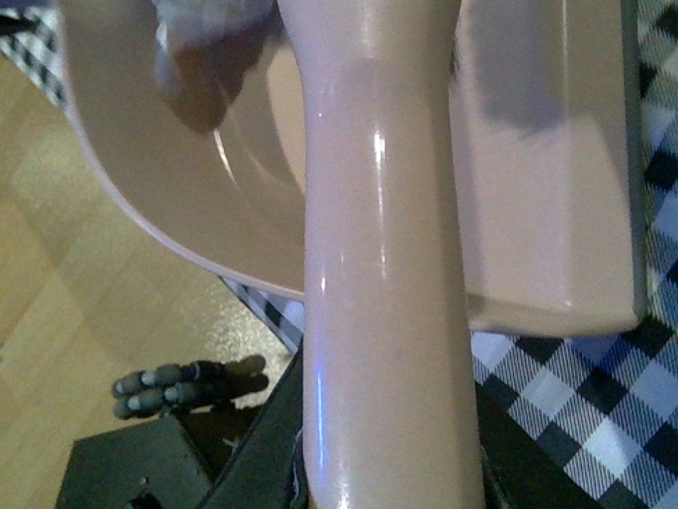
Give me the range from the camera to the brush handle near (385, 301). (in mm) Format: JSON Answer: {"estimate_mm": 73}
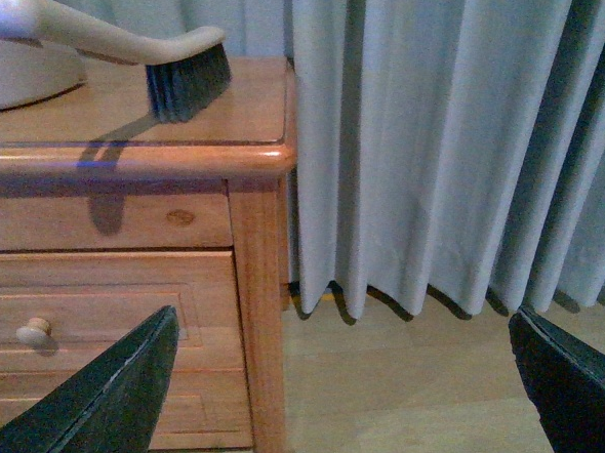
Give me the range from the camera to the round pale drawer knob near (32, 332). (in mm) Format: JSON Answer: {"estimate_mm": 383}
